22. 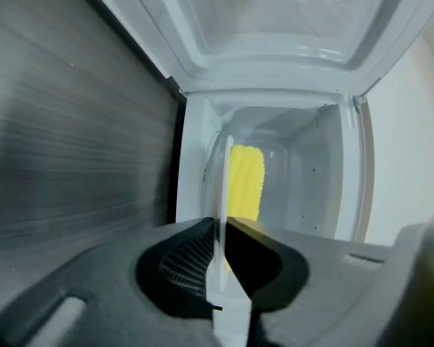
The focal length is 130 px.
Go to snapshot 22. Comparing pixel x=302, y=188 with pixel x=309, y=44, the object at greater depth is pixel x=302, y=188.
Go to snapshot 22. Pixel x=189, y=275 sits 8 cm from the camera.
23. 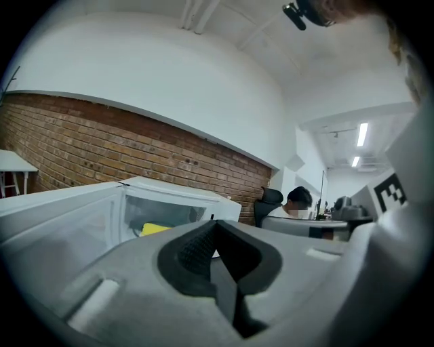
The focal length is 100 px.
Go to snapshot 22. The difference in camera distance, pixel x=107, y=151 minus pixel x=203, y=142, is -8 cm.
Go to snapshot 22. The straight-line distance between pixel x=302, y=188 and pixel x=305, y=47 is 28 cm.
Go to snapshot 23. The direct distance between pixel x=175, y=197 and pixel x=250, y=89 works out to 134 cm.
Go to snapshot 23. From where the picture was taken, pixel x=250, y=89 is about 97 cm away.
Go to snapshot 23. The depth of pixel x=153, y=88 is 53 cm.
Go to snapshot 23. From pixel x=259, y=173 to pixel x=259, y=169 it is 4 cm.
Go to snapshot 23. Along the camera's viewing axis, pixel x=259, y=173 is 122 cm out.
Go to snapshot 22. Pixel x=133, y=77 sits 10 cm from the camera.
